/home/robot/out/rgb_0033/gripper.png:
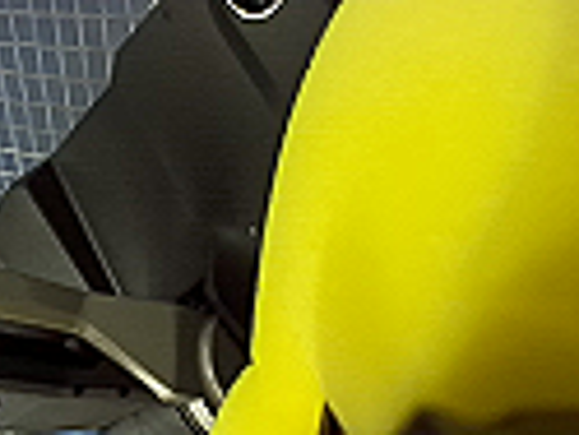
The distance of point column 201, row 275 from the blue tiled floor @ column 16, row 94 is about 26.2 inches.
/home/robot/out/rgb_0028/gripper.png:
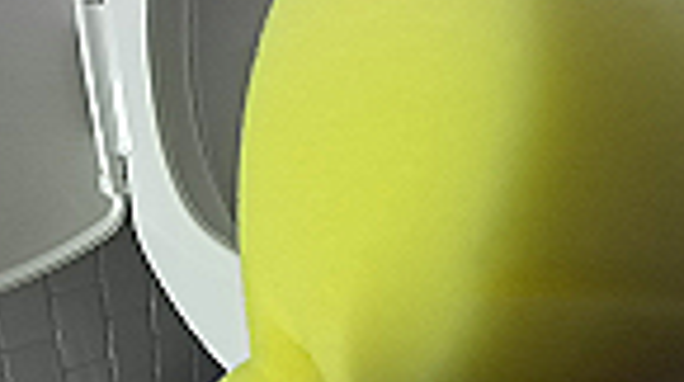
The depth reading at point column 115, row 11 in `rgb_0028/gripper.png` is 12.4 inches.
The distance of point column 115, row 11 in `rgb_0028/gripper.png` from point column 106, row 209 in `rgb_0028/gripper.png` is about 6.9 inches.
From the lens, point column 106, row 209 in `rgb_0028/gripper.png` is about 14.8 inches away.
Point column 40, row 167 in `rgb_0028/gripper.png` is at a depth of 13.7 inches.
